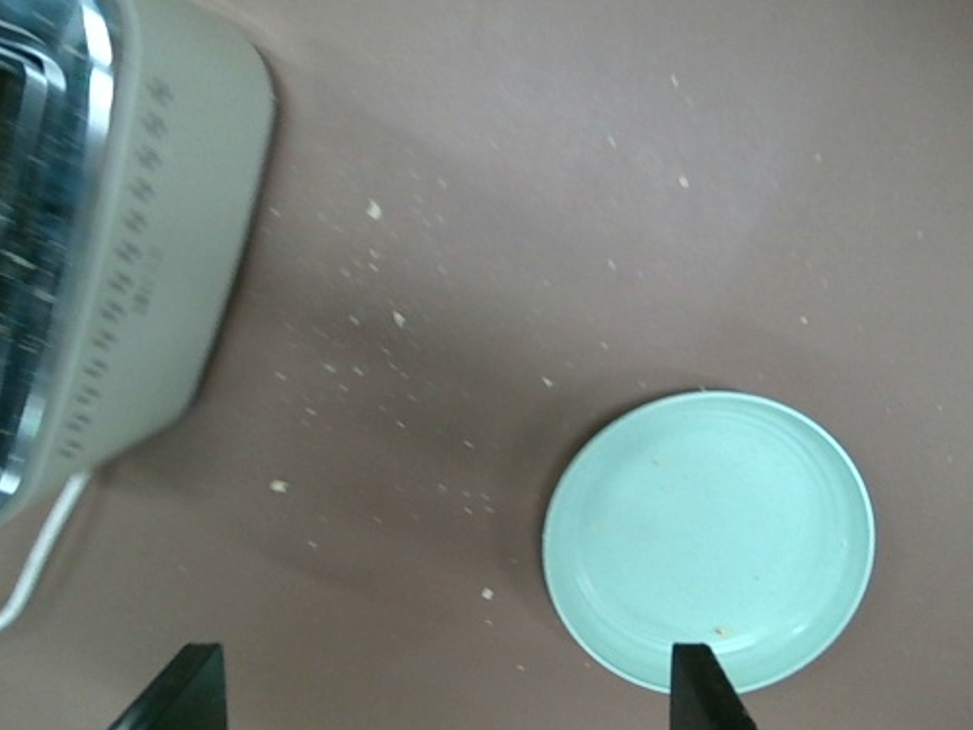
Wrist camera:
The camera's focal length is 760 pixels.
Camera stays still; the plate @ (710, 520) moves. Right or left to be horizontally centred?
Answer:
left
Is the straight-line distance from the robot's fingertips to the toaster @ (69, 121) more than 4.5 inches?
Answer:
yes
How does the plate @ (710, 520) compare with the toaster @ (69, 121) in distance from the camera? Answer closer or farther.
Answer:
farther
